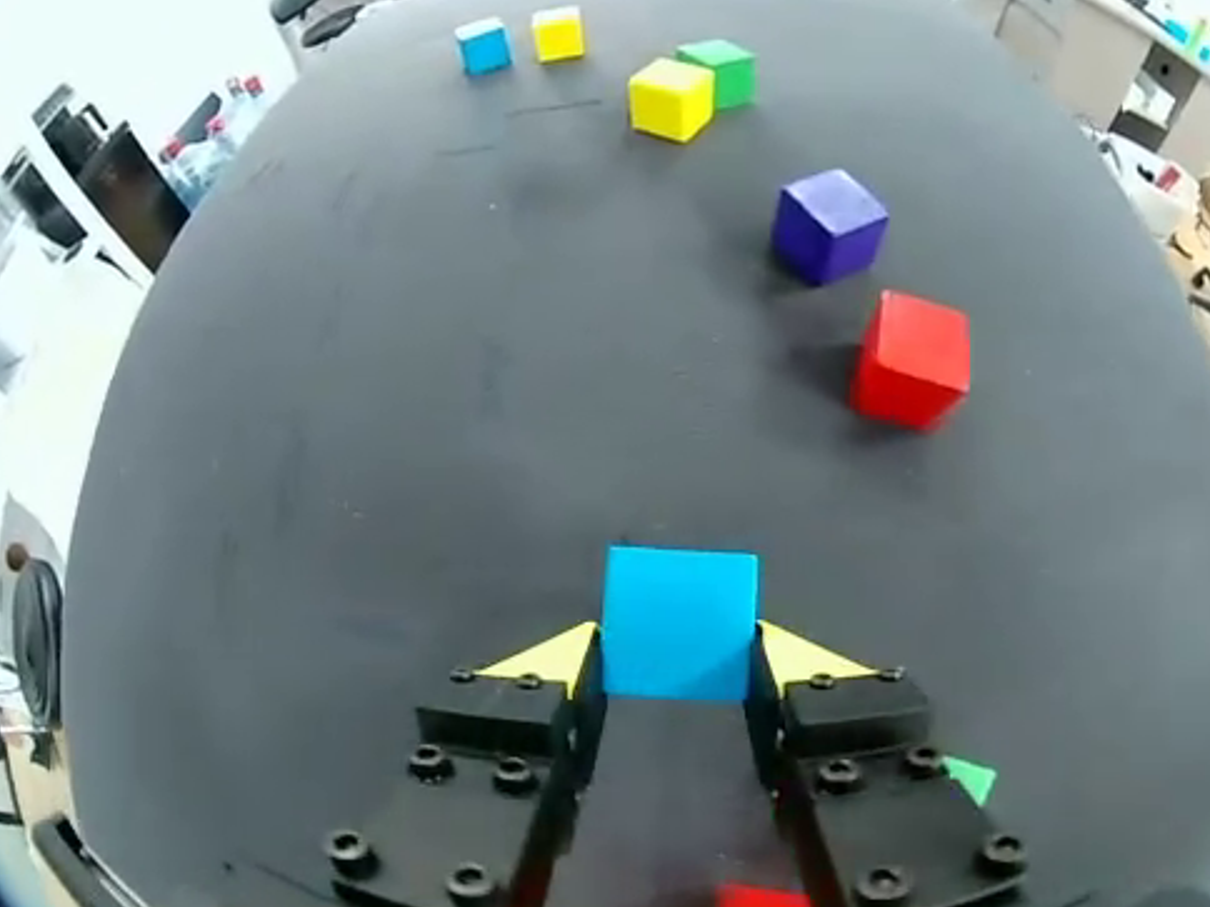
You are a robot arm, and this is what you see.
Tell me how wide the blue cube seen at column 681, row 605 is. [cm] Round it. Approximately 3 centimeters.
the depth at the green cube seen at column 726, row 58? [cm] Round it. Roughly 22 centimeters.
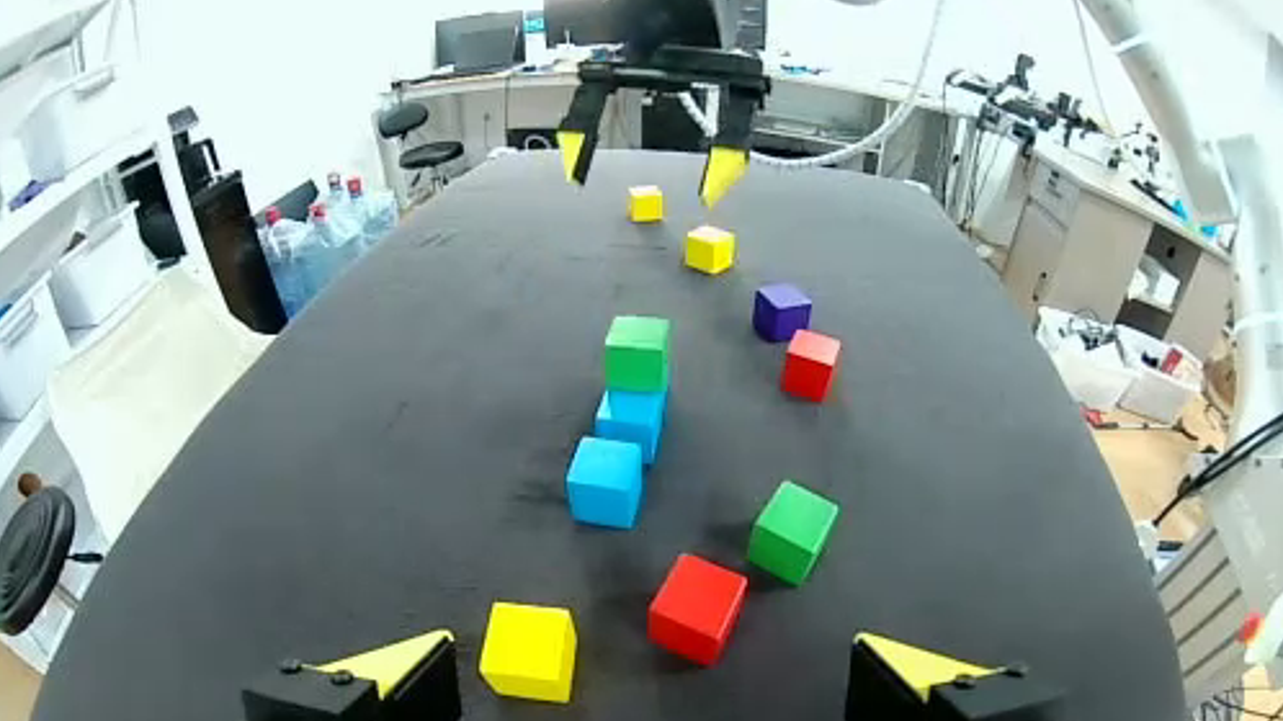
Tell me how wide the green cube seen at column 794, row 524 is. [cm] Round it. Approximately 3 centimeters.
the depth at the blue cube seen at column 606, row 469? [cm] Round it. Roughly 25 centimeters.
